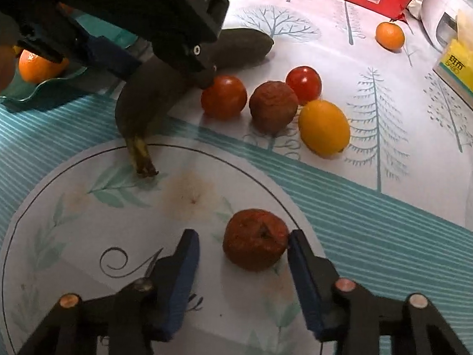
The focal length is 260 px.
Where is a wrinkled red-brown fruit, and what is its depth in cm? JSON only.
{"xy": [255, 244], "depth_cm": 10.6}
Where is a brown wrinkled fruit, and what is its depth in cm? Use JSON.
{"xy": [274, 107], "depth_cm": 14.8}
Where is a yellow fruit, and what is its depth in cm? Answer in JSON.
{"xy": [324, 127], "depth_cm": 14.7}
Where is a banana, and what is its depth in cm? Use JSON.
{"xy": [150, 91], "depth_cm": 14.3}
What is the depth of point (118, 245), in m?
0.121
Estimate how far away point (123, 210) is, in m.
0.131
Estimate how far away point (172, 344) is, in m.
0.101
